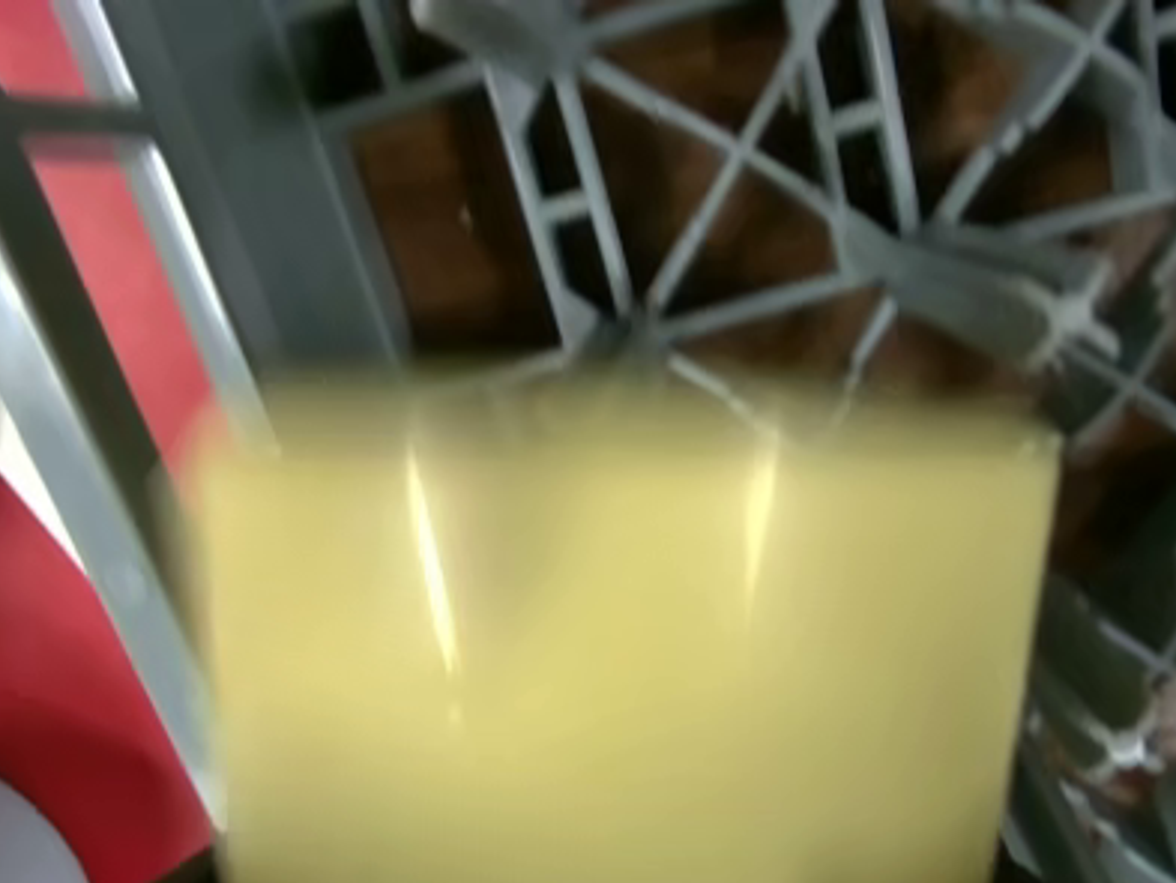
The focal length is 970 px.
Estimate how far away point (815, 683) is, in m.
0.068
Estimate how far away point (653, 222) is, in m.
0.180
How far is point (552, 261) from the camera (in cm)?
18.0
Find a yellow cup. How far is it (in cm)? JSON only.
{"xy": [620, 645], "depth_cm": 6.6}
